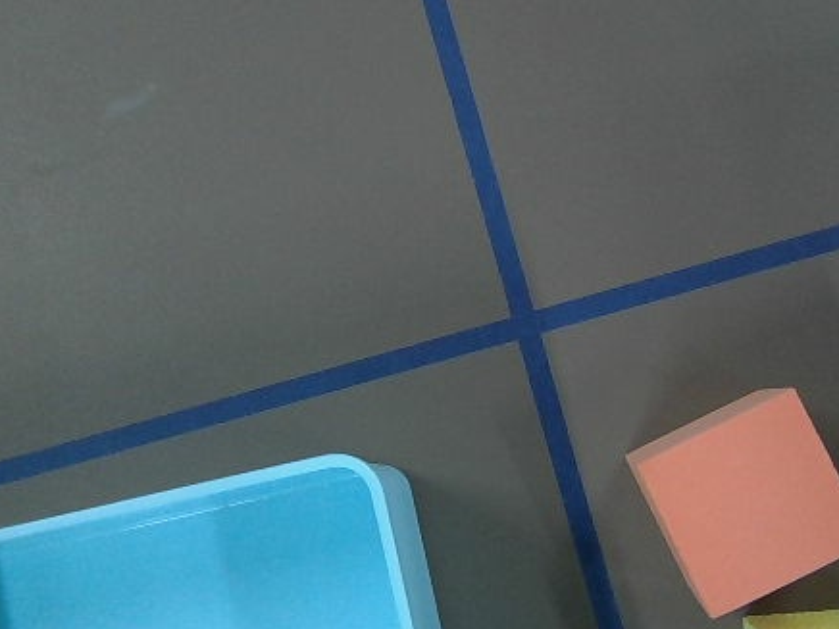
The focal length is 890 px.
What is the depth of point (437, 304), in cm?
38.0
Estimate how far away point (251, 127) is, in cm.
38.7
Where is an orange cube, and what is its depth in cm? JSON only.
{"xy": [743, 489], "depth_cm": 31.2}
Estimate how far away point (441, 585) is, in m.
0.37
